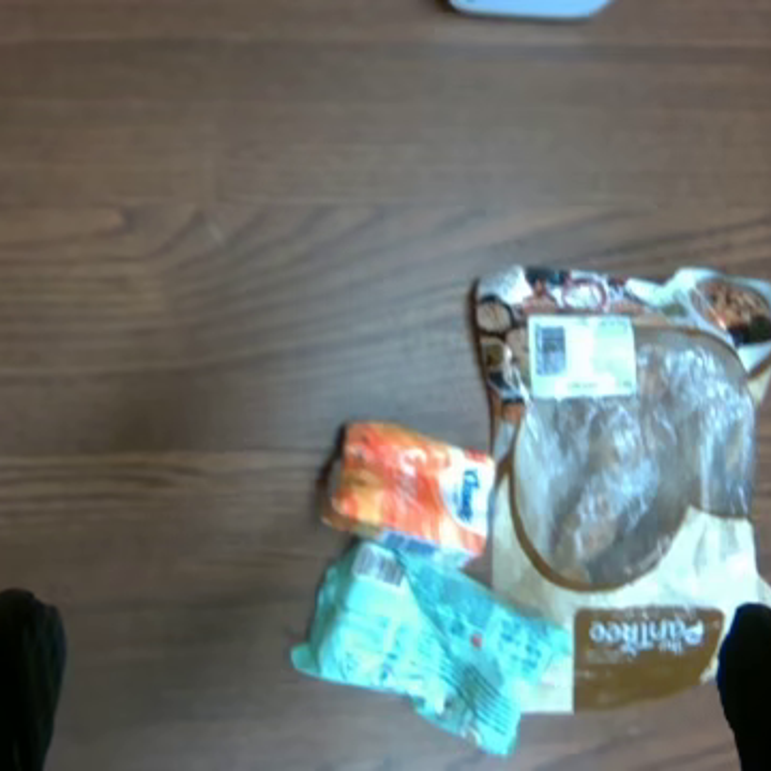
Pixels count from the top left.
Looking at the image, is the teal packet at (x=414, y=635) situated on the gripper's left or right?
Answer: Right.
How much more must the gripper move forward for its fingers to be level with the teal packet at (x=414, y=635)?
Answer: Approx. 17.9cm.
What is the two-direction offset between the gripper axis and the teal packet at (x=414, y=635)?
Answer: Right: 1.4cm, down: 18.5cm.
